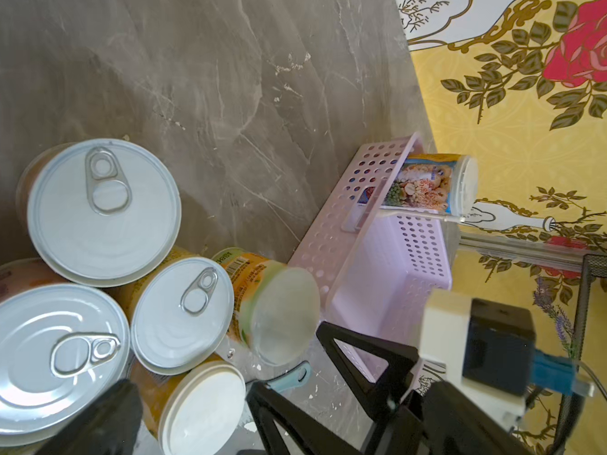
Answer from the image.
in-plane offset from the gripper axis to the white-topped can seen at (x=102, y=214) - 93 millimetres to the left and 21 millimetres up
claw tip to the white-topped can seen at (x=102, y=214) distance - 126 millimetres
